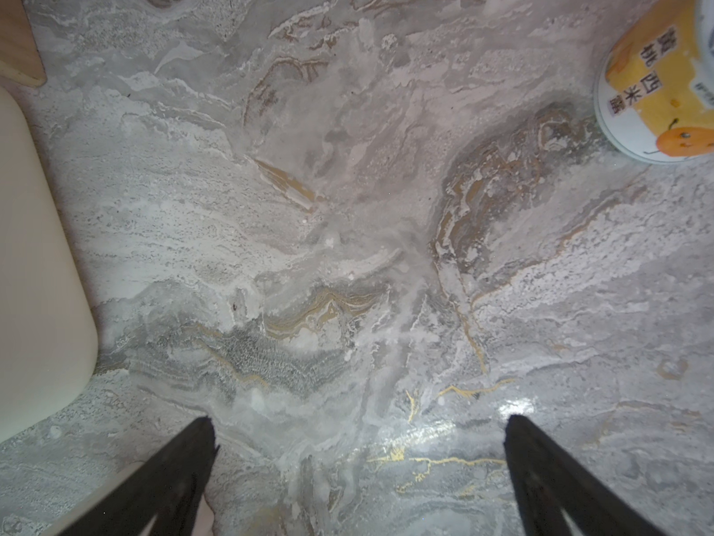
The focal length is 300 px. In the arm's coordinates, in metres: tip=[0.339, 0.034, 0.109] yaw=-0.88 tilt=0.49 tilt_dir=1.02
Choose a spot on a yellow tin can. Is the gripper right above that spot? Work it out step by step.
Yellow tin can: at (690, 82)
Going straight down, the gripper lands at: (383, 348)
Gap right in the picture ≈ 0.122 m
Gap up in the picture ≈ 0.117 m
Picture right, in the arm's axes = (cos(yaw), sin(yaw)) = (cos(-0.88), sin(-0.88)) = (0.637, -0.771)
Picture up, in the arm's axes = (-sin(yaw), cos(yaw)) = (0.771, 0.637)
Move = gap right × picture right + gap up × picture up = 0.122 × (0.637, -0.771) + 0.117 × (0.771, 0.637) = (0.168, -0.020) m
Target = tip + move = (0.339, 0.034) + (0.168, -0.020) = (0.507, 0.014) m
Length of the move = √(0.168² + (-0.020)²) = 0.169 m
Lined up (within 0.02 m)? 0.169 ≥ 0.02, so no
